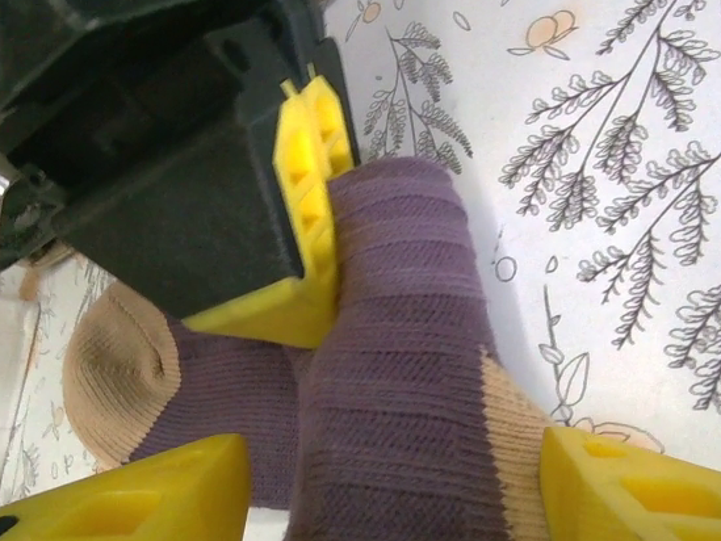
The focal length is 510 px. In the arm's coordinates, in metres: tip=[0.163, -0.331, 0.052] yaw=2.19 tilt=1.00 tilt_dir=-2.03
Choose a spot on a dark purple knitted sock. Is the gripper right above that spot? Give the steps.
Dark purple knitted sock: pixel (398, 498)
Where the gripper would land: (391, 457)
Error right in the picture: about 0.001 m
Error up in the picture: about -0.007 m
Picture right, in the arm's axes = (cos(yaw), sin(yaw)) = (cos(2.19), sin(2.19)) = (-0.580, 0.814)
Picture up, in the arm's axes = (-sin(yaw), cos(yaw)) = (-0.814, -0.580)
Move = error right * picture right + error up * picture up = 0.001 * (-0.580, 0.814) + (-0.007) * (-0.814, -0.580) = (0.005, 0.005) m
Target = tip + move = (0.163, -0.331) + (0.005, 0.005) = (0.168, -0.326) m
Distance to move = sqrt(0.005^2 + 0.005^2) = 0.007 m
Lined up (within 0.02 m)? 0.007 < 0.02, so yes
